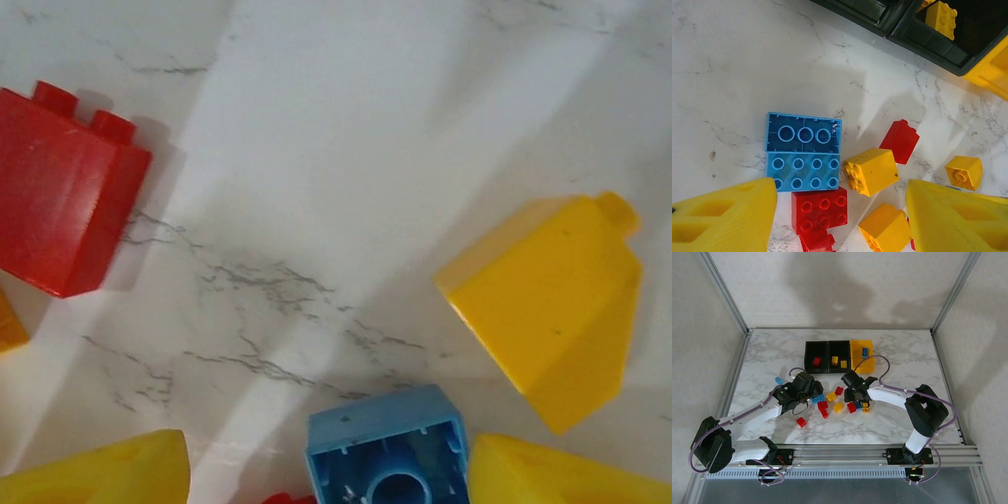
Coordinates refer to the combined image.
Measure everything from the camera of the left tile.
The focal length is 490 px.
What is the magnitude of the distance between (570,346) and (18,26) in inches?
5.69

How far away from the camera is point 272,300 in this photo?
11.9 centimetres

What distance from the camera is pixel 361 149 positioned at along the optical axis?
115 mm

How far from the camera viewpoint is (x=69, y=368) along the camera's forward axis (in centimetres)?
12.6

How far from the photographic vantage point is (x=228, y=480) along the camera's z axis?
12.4 cm

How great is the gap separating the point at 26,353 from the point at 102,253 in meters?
0.039

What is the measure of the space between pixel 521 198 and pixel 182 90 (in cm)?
8.4

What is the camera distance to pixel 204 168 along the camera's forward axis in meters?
0.119

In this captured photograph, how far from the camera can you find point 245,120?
0.384 feet

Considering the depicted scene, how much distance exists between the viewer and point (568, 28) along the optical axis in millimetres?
109

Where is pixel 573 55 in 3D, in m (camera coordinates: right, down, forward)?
(0.052, -0.043, 0.109)

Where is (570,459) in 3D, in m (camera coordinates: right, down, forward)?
(0.038, 0.034, 0.078)

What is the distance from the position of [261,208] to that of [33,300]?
6.7 cm

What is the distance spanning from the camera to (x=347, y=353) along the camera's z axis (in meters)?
0.119
